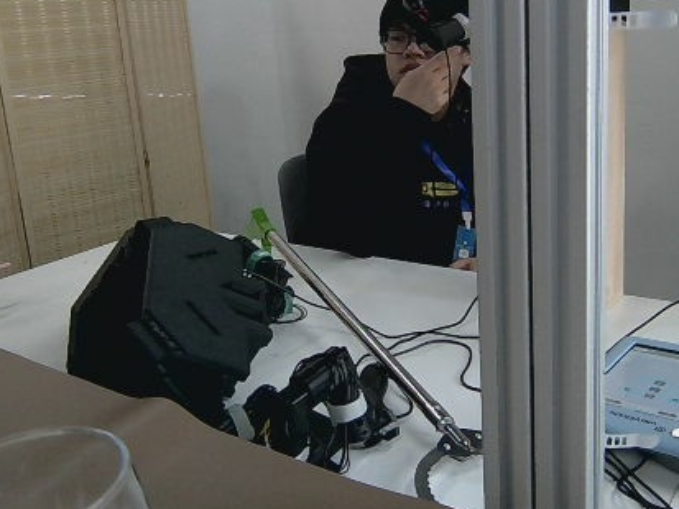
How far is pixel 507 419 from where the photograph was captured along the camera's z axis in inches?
17.20

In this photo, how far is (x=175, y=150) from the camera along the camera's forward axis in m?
2.44

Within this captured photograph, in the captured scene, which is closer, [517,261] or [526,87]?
[526,87]

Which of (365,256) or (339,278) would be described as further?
(365,256)

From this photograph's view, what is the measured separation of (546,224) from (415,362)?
0.60 m

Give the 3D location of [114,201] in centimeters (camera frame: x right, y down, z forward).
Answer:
(-66.8, -15.9, 226.0)

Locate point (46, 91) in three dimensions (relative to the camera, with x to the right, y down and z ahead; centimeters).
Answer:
(-78.9, -44.2, 203.7)

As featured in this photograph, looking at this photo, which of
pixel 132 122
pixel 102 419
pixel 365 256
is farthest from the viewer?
pixel 132 122

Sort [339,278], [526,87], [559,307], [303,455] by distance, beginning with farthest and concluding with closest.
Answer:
[339,278], [303,455], [559,307], [526,87]

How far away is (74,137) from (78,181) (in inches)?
4.94

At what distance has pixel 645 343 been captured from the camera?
0.90 metres

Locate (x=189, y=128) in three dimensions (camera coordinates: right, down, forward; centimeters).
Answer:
(-49.6, -41.7, 250.3)

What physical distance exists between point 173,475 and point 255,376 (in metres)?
0.38

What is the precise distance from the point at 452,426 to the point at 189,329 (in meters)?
0.29

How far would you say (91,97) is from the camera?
2.14 metres

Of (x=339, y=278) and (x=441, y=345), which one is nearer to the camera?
(x=441, y=345)

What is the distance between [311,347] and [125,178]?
1.43 meters

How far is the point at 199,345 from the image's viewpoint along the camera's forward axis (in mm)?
786

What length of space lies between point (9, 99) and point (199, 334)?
144.4 centimetres

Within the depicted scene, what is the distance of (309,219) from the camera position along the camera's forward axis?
58.87 inches

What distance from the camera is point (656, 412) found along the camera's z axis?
2.453 ft

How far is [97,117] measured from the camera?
7.124 feet

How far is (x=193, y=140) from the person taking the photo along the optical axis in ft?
8.26
